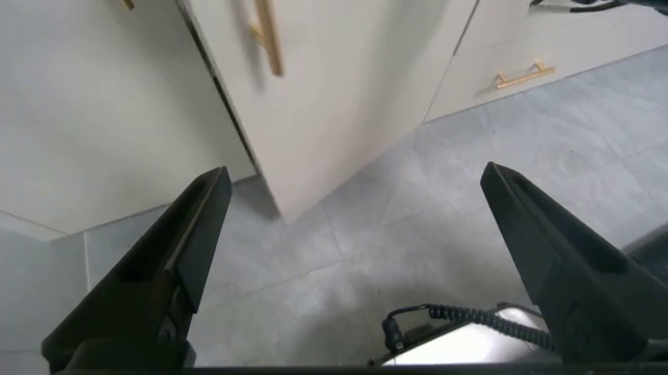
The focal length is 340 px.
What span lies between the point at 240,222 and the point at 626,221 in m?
0.934

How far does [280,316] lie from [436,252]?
1.265 feet

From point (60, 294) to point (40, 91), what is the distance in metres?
0.465

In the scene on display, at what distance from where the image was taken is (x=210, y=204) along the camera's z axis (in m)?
0.109

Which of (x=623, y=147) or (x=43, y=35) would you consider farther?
(x=623, y=147)

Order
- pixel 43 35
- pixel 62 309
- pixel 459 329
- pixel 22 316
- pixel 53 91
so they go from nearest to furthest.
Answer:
pixel 43 35, pixel 53 91, pixel 459 329, pixel 22 316, pixel 62 309

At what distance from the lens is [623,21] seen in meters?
0.760

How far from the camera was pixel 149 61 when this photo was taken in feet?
1.362

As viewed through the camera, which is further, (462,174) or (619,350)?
(462,174)

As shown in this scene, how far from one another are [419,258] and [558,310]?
2.357 ft

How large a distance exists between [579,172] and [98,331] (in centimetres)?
105.3

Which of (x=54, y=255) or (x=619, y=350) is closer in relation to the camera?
(x=619, y=350)

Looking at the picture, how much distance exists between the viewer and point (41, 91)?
39.8 cm

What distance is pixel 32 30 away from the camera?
0.335 meters

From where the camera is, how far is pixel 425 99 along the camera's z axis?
2.315ft

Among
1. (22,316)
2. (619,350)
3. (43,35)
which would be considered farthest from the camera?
(22,316)

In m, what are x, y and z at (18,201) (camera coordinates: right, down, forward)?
(-0.536, 0.016, 0.559)

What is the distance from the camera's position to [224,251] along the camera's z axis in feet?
2.689

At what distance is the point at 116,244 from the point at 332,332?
564 millimetres

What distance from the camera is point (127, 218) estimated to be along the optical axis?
0.832 m

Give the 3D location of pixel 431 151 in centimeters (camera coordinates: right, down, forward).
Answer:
(26.2, -11.0, 90.5)

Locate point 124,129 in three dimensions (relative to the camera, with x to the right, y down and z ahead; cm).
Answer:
(-31.7, -9.5, 50.3)

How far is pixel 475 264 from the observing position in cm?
76.6
